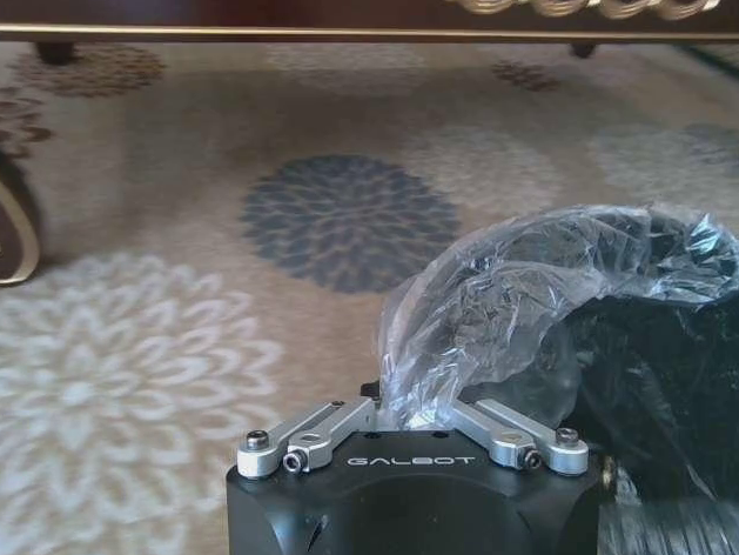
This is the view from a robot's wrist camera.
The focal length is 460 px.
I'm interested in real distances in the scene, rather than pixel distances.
1. Please compute the straight-line distance between point (461, 67) and point (349, 48).
approx 328 millimetres
2. Which of point (173, 530) and point (235, 416) is at the front, depth-wise?
It looks like point (173, 530) is nearer.
3. Could you estimate how much farther point (349, 48) is from the camera than point (414, 240)?
About 570 millimetres.
